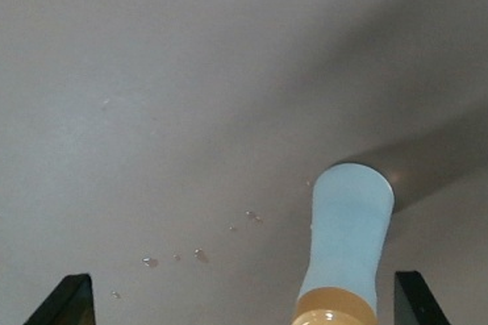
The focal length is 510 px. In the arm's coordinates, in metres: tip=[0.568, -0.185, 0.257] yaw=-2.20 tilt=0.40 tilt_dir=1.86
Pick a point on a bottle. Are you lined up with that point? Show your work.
Bottle: pixel (349, 254)
Where the gripper would land: (344, 33)
Offset right in the picture ≈ 0.022 m
Offset up in the picture ≈ -0.125 m
Picture right, in the arm's axes = (cos(yaw), sin(yaw)) = (cos(-2.20), sin(-2.20)) = (-0.589, -0.808)
Picture up, in the arm's axes = (-sin(yaw), cos(yaw)) = (0.808, -0.589)
Move = offset right × picture right + offset up × picture up = 0.022 × (-0.589, -0.808) + (-0.125) × (0.808, -0.589) = (-0.114, 0.056) m
Goal = tip + move = (0.568, -0.185) + (-0.114, 0.056) = (0.454, -0.129) m
Length of the move = √((-0.114)² + 0.056²) = 0.127 m
Lined up (within 0.02 m)? 0.127 ≥ 0.02, so no
